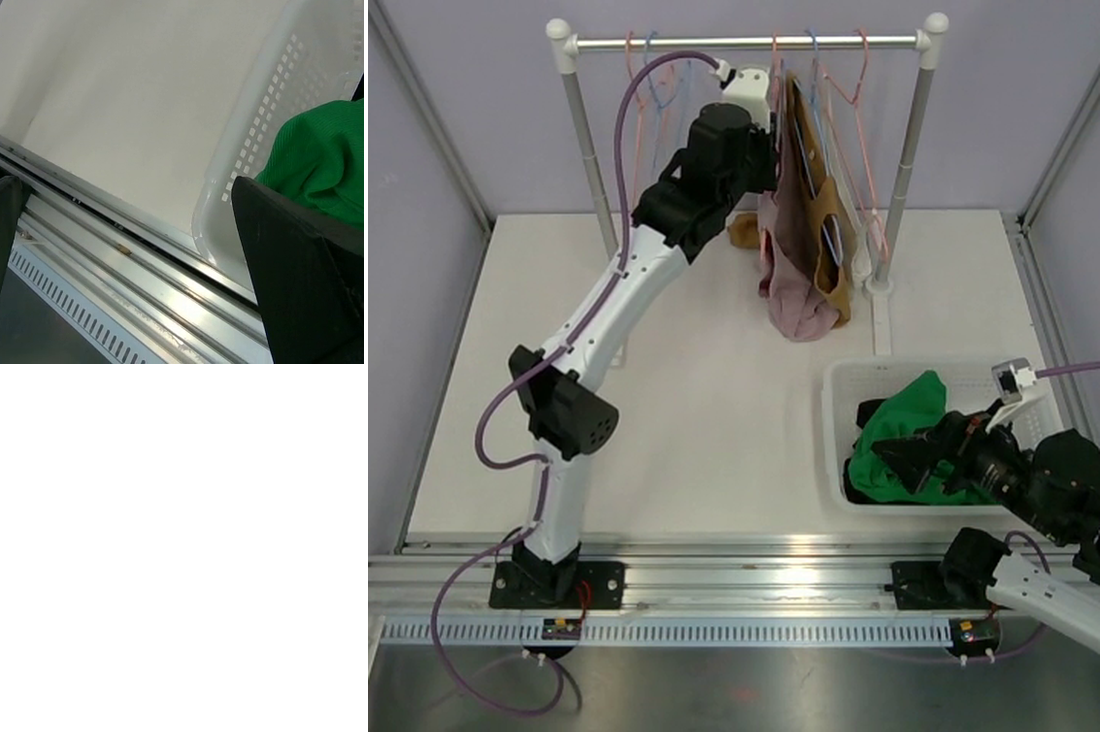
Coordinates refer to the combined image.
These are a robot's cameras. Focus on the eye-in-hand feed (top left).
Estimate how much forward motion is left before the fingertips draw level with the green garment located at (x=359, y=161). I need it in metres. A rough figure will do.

About 0.05 metres.

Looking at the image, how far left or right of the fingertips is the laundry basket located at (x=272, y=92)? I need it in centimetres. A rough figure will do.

That's 13 centimetres right.

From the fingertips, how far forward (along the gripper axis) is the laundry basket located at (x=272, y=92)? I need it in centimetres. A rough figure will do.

Close to 16 centimetres.

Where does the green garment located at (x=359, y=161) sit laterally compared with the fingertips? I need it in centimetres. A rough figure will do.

That's 14 centimetres right.

